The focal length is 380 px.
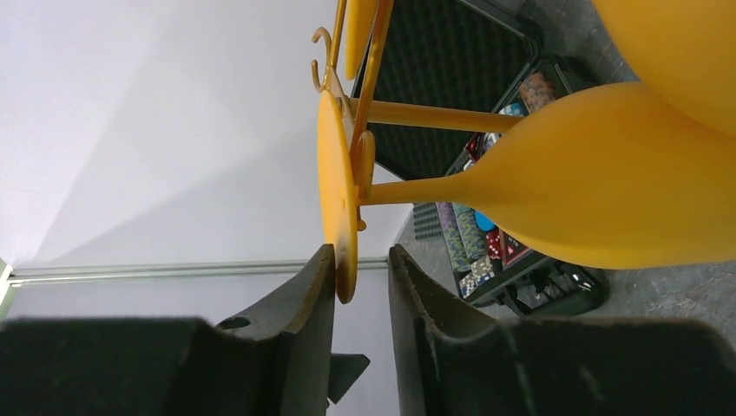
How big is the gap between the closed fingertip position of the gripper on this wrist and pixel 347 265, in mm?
27

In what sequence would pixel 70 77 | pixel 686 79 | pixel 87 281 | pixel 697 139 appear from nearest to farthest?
1. pixel 686 79
2. pixel 697 139
3. pixel 70 77
4. pixel 87 281

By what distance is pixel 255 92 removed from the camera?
63.4 centimetres

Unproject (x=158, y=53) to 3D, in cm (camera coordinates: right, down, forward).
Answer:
(-31.0, -23.3, 55.4)

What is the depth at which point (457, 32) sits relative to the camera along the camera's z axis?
1.575 ft

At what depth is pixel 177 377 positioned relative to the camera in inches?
1.25

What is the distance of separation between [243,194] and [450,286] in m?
0.481

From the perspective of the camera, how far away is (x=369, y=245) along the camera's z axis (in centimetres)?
108.9

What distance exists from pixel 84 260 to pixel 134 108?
0.509m

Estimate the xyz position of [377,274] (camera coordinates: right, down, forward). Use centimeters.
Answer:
(3.6, 19.9, 114.5)

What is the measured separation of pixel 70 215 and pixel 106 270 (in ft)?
0.717

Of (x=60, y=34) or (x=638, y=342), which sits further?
(x=60, y=34)

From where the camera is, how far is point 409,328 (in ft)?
0.261

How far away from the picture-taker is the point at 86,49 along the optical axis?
533mm

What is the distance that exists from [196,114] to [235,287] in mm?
533

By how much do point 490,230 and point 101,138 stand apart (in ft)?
2.190

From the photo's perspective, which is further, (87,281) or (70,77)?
(87,281)

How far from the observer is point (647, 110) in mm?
131

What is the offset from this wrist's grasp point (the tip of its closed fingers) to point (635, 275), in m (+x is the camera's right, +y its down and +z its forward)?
(0.276, 0.051, 0.229)

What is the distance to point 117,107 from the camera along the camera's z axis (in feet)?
2.004

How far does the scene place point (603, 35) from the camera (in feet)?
1.353

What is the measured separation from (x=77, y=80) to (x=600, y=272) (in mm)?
765

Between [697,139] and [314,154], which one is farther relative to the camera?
[314,154]

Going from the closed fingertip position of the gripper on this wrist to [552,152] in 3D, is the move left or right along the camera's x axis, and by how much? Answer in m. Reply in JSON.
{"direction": "right", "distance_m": 0.072}

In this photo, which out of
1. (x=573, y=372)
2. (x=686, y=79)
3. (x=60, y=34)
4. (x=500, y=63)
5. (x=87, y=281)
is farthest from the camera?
(x=87, y=281)

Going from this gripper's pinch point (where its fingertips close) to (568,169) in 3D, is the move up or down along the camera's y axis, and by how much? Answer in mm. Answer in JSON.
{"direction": "up", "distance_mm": 31}

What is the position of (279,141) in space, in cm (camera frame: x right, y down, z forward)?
(-16.9, -13.1, 72.8)
